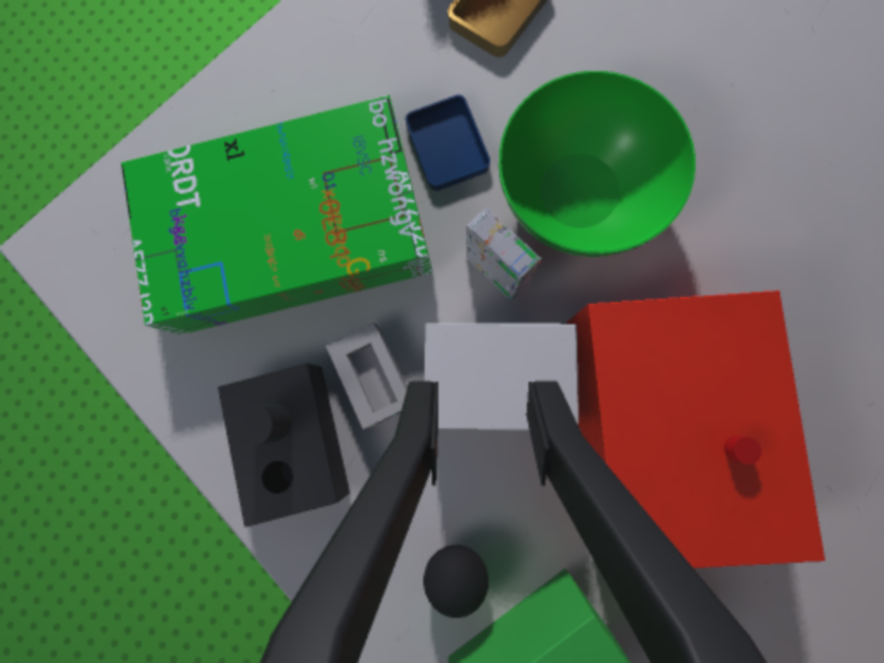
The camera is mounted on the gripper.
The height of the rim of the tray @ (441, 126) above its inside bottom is 0.3 inches.
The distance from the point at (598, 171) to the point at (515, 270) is 5.2 inches.
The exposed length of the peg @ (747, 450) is 0.4 inches.
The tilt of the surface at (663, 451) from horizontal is 0°.
